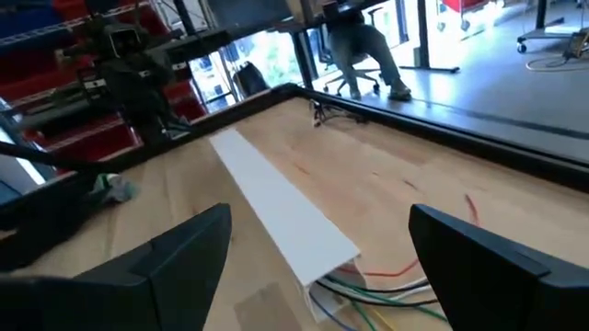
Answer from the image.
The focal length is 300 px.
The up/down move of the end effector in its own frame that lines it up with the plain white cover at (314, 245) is 0.089 m down.
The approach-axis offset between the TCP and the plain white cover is 0.110 m.
